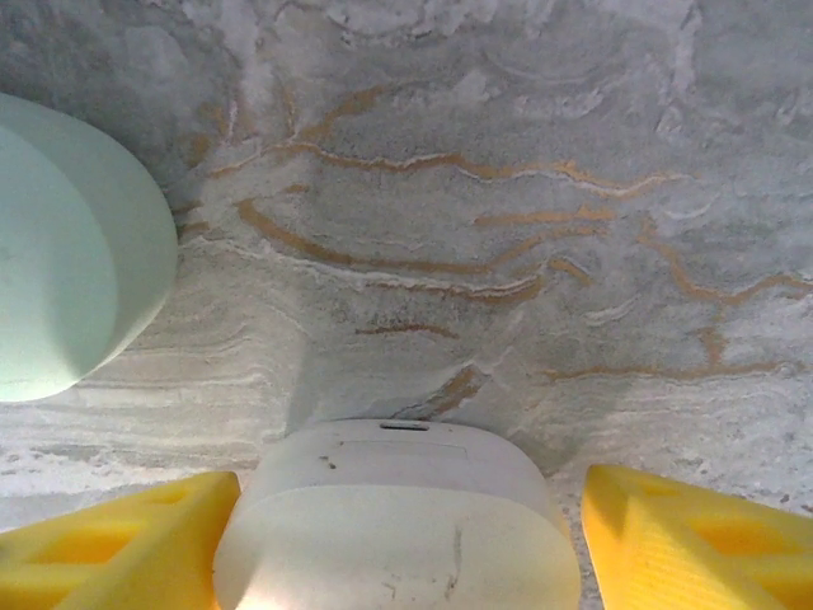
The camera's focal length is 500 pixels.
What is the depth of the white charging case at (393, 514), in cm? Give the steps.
Physical span ≈ 5.0 cm
Opposite edges: (233, 514), (559, 514)
Apparent span = 559 - 233 = 326 px
Distance = focal length * physical span / apparent span = 500 * 5.0 / 326 = 7.7 cm
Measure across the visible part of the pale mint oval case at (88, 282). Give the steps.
Physical span ≈ 3.5 cm
Opposite edges: (88, 125), (88, 372)
Apparent span = 372 - 125 = 247 px
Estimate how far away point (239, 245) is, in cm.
8.5
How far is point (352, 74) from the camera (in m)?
0.075
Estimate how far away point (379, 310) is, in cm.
8.9
